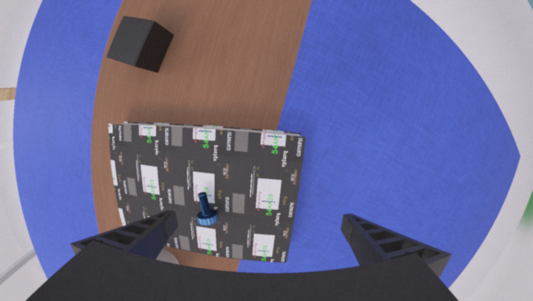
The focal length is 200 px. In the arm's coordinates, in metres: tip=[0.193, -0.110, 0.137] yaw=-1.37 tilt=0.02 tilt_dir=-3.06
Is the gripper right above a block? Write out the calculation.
Block: pixel (140, 43)
Going straight down, the gripper lands at: (261, 186)
Offset right in the image ≈ -0.103 m
Offset up in the image ≈ 0.127 m
Image right, in the arm's axes = (cos(yaw), sin(yaw)) = (cos(-1.37), sin(-1.37)) = (0.199, -0.980)
Image up, in the arm's axes = (-sin(yaw), cos(yaw)) = (0.980, 0.199)
Move = offset right × image right + offset up × image up = -0.103 × (0.199, -0.980) + 0.127 × (0.980, 0.199) = (0.104, 0.126) m
New position = tip + move = (0.193, -0.110) + (0.104, 0.126) = (0.297, 0.016) m
Distance to move = √(0.104² + 0.126²) = 0.163 m
Lined up (within 0.02 m)? 0.163 ≥ 0.02, so no
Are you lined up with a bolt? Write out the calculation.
Bolt: pixel (206, 212)
Going straight down, the gripper lands at: (261, 186)
Offset right in the image ≈ -0.047 m
Offset up in the image ≈ -0.020 m
Image right, in the arm's axes = (cos(yaw), sin(yaw)) = (cos(-1.37), sin(-1.37)) = (0.199, -0.980)
Image up, in the arm's axes = (-sin(yaw), cos(yaw)) = (0.980, 0.199)
Move = offset right × image right + offset up × image up = -0.047 × (0.199, -0.980) + (-0.020) × (0.980, 0.199) = (-0.029, 0.042) m
New position = tip + move = (0.193, -0.110) + (-0.029, 0.042) = (0.164, -0.068) m
Distance to move = √((-0.029)² + 0.042²) = 0.051 m
Lined up (within 0.02 m)? 0.051 ≥ 0.02, so no
